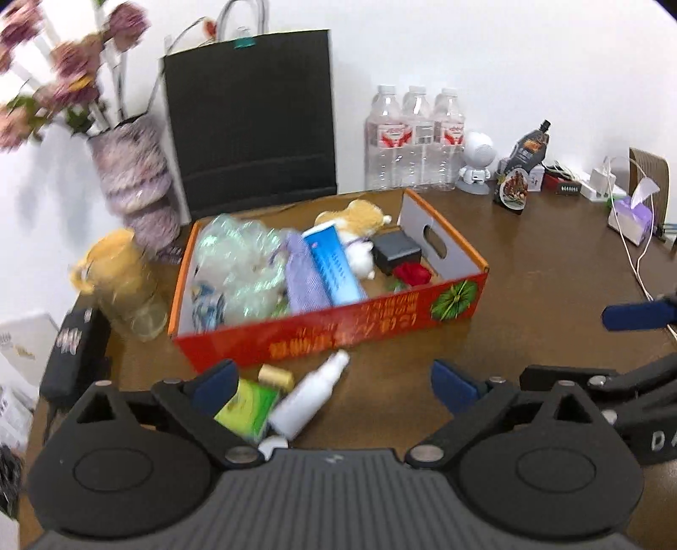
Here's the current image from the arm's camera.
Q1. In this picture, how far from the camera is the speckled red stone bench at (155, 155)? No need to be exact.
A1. I can't see the speckled red stone bench here.

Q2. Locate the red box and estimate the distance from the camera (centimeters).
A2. (339, 334), 31 centimetres

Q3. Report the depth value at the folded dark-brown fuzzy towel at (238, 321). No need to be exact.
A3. I can't tell, because I don't see any folded dark-brown fuzzy towel.

